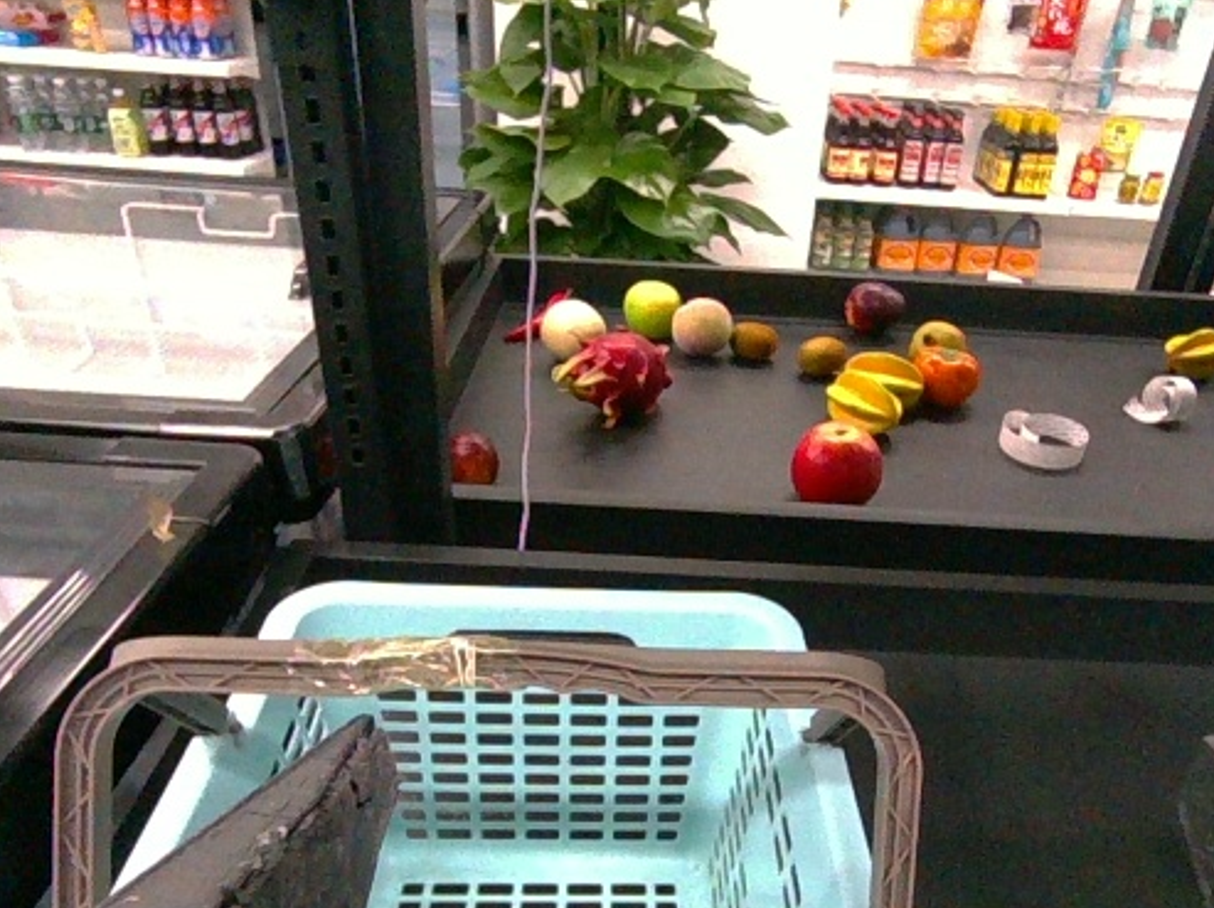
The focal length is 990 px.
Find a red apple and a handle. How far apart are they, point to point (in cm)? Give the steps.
Red apple: at (838, 463), depth ≈ 104.3 cm
Handle: at (185, 673), depth ≈ 32.2 cm
Difference in the image plane ≈ 35.8 cm
Depth difference = 104.3 − 32.2 = 72.1 cm
Distance = √(difference in the image plane² + depth difference²) = √(35.8² + 72.1²) = 80.5 cm
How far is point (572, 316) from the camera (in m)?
1.306
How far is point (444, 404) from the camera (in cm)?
84.2
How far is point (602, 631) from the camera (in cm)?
57.2
